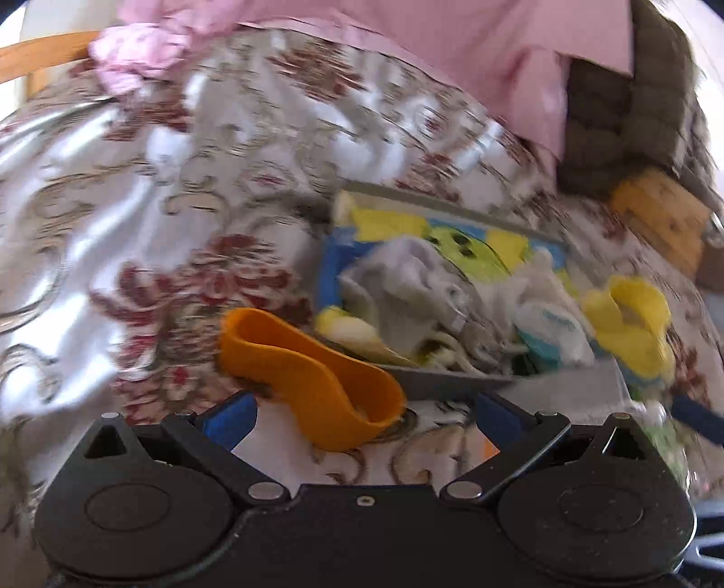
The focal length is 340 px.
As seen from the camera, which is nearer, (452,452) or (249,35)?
(452,452)

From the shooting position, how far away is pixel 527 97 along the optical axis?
1.773 feet

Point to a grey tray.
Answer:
[457,385]

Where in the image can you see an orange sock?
(312,385)

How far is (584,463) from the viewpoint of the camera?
0.061 metres

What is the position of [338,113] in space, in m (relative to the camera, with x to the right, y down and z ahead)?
(-0.038, -0.269, 0.398)

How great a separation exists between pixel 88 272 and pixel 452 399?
0.231 metres

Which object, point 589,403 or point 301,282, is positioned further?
point 301,282

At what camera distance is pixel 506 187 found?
0.484 m

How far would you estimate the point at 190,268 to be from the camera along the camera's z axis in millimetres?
219

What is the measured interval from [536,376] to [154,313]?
0.239m

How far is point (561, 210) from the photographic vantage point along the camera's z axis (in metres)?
0.560

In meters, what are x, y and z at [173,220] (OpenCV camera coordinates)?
(-0.157, -0.075, 0.235)

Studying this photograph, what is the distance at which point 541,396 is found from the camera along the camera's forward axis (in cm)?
18.3

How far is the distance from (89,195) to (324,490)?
0.225 meters

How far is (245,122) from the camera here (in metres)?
0.329

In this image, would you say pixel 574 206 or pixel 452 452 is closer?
pixel 452 452

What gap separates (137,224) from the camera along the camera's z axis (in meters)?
0.194

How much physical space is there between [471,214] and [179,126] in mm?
359
